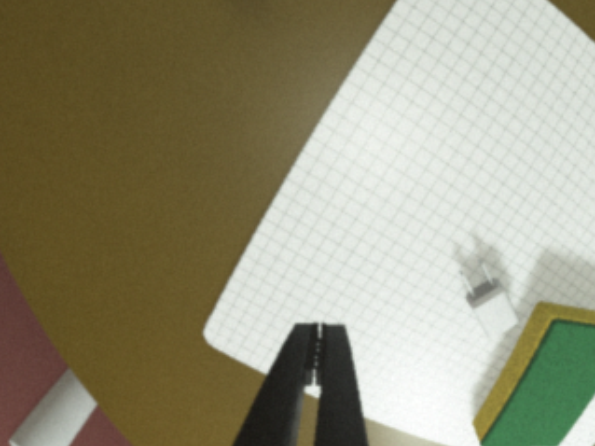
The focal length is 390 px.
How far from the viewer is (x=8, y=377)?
1.199 ft

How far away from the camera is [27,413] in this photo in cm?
36.7

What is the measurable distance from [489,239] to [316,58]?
14.0 centimetres

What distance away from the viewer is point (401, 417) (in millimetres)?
256

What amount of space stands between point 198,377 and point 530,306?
0.233 metres

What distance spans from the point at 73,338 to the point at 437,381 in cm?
27.5

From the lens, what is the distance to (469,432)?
0.842 ft

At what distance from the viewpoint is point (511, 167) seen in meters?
0.192

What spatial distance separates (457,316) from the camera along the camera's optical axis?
224 millimetres

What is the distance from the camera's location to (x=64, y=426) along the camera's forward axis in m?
0.398

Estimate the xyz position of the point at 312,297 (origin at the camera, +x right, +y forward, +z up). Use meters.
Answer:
(0.008, 0.230, -0.044)

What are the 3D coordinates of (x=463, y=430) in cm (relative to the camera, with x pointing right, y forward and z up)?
(12.2, 25.6, -16.4)

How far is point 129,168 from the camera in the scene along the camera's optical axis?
0.723 ft

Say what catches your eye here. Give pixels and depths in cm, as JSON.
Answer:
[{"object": "charger", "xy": [491, 305], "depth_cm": 20.0}, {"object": "sponge", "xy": [549, 377], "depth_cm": 20.1}]
